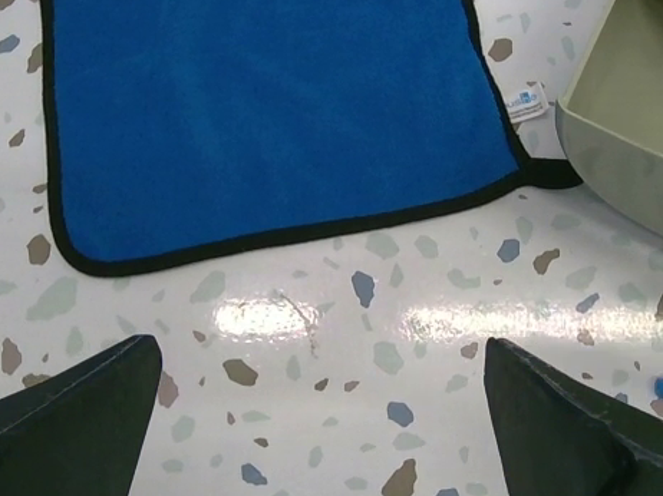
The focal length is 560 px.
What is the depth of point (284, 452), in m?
0.307
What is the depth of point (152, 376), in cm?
14.3
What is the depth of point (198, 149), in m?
0.345
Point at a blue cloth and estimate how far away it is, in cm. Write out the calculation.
Pixel: (266, 78)
Edges: (47, 92), (487, 74)
Size in pixels = √((487 − 47)² + (92 − 74)²) = 440 px
Actual size ≈ 28.3 cm
Distance = focal length × actual size / size in pixels = 560 × 28.3 / 440 = 36.0 cm
